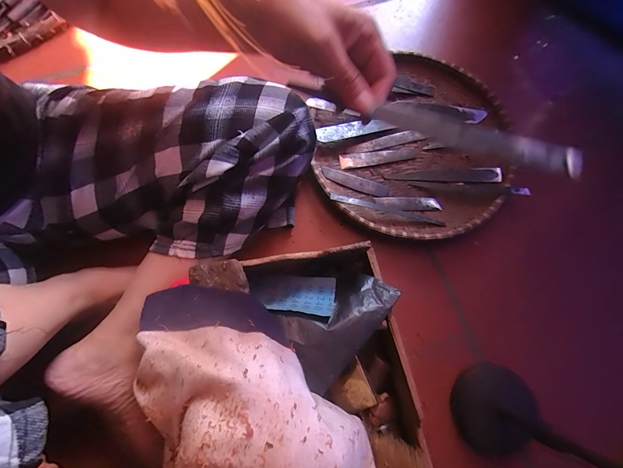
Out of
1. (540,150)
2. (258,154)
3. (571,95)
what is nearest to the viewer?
(540,150)

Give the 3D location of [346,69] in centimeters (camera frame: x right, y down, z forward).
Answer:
(2.5, -11.8, 21.9)

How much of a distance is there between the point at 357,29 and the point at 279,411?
28.5 centimetres

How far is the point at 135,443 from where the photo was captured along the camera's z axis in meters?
0.356

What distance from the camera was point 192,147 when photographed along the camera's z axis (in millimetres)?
359

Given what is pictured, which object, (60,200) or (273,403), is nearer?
(273,403)

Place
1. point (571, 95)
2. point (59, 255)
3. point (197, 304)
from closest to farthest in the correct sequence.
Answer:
point (197, 304) → point (59, 255) → point (571, 95)

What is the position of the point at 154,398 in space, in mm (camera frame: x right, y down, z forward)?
(-139, 146, 272)

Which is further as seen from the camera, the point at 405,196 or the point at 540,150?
the point at 405,196

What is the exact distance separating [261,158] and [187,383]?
24.0 cm

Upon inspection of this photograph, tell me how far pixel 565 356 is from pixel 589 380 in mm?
51

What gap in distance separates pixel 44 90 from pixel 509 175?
2.176ft

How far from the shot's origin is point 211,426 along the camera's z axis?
0.231m

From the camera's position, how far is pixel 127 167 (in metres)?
0.361

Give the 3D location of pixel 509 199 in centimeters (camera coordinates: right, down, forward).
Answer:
(30.5, -5.2, 47.2)

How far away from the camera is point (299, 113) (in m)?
0.368

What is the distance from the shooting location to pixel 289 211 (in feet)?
1.538

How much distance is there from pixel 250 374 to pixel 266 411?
0.029 meters

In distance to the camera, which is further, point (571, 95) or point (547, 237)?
point (571, 95)

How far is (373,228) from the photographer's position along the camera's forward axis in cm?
45.7

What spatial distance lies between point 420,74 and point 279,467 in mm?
572

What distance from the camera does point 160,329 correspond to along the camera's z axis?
0.294 m

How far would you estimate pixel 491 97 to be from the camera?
50.0cm
